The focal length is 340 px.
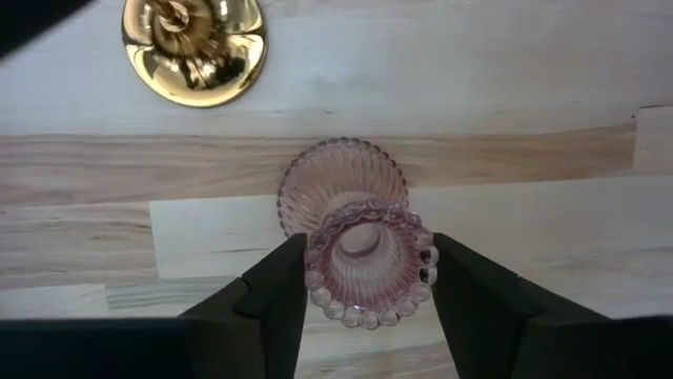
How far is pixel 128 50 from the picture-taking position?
0.16 m

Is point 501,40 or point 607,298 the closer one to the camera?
point 501,40

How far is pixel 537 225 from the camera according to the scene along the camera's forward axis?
196 millimetres

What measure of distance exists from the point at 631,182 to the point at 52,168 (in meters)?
0.31

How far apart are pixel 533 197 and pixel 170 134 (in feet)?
0.65

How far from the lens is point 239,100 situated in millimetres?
168

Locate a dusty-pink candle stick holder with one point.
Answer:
(342, 184)

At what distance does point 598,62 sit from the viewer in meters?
0.18

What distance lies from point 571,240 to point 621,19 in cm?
12.2

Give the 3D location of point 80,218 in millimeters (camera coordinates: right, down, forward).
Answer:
(-131, 13, 171)

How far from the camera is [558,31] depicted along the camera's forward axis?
0.18 meters

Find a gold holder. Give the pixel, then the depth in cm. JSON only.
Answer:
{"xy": [194, 42], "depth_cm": 15.4}

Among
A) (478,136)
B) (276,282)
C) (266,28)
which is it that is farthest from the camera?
(478,136)

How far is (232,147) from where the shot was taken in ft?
0.56

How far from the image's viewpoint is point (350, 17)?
0.544 ft

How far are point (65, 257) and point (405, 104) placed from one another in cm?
19.3

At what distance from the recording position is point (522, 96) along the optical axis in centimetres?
18.1

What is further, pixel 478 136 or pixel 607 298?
pixel 607 298

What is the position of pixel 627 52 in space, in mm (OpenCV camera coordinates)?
(155, -76, 182)
